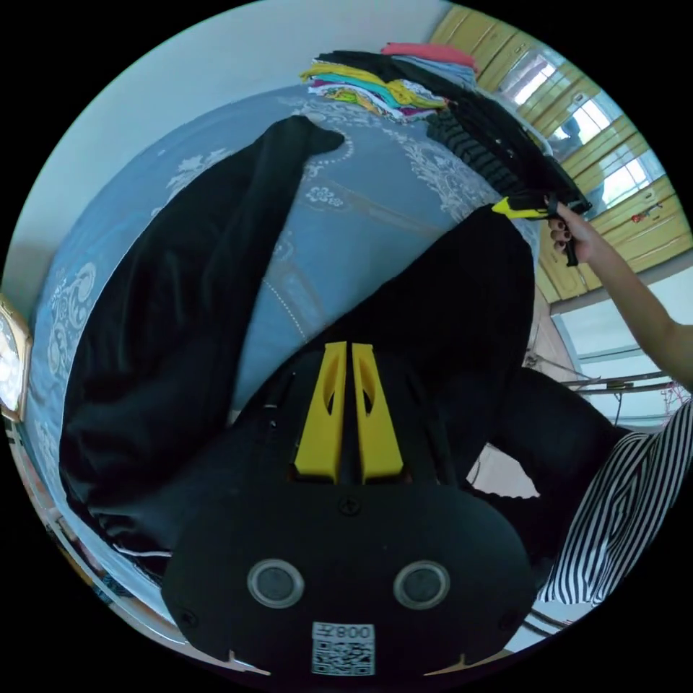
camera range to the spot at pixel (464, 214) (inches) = 12.2
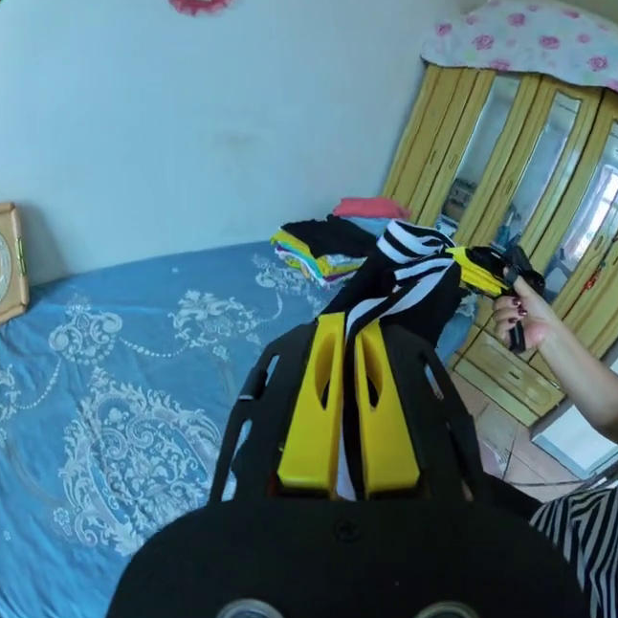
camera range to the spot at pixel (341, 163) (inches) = 60.1
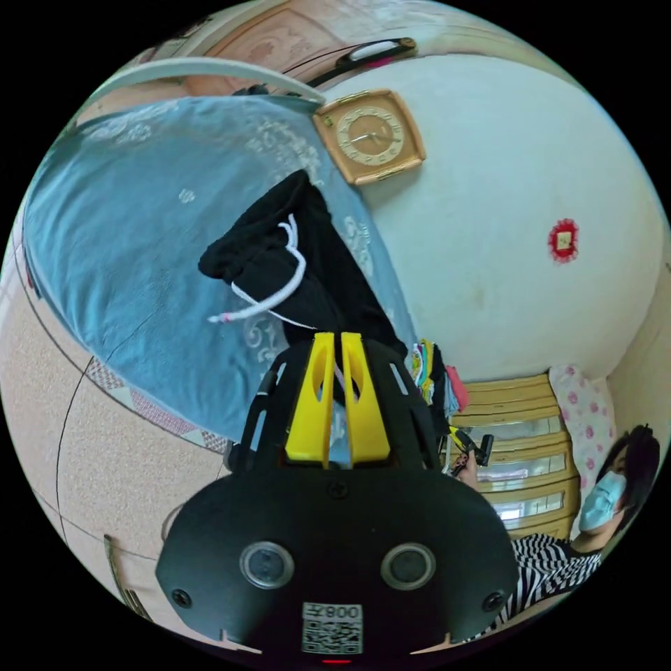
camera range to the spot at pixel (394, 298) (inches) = 41.3
